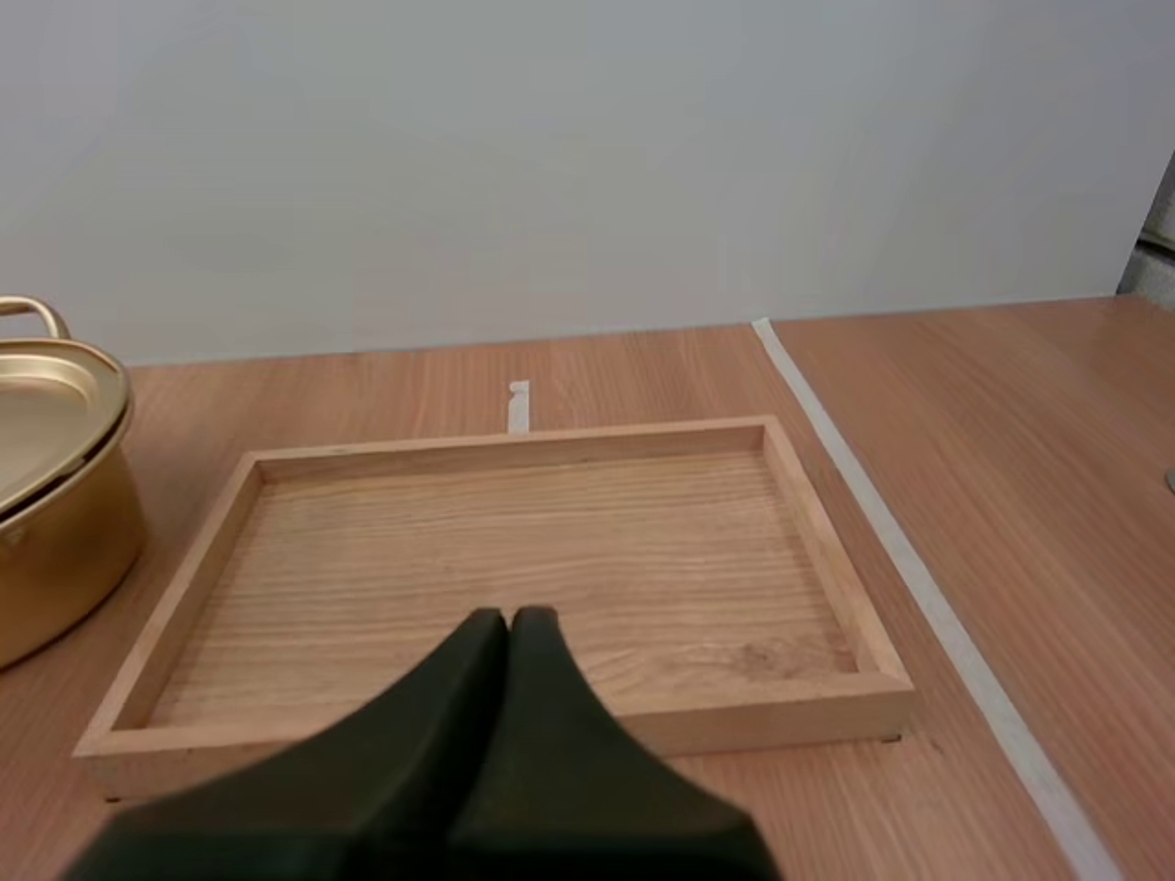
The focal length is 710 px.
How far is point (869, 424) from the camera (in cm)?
37.9
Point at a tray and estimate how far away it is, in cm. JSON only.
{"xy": [498, 571], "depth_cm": 29.1}
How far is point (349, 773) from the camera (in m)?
0.061
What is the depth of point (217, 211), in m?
0.418
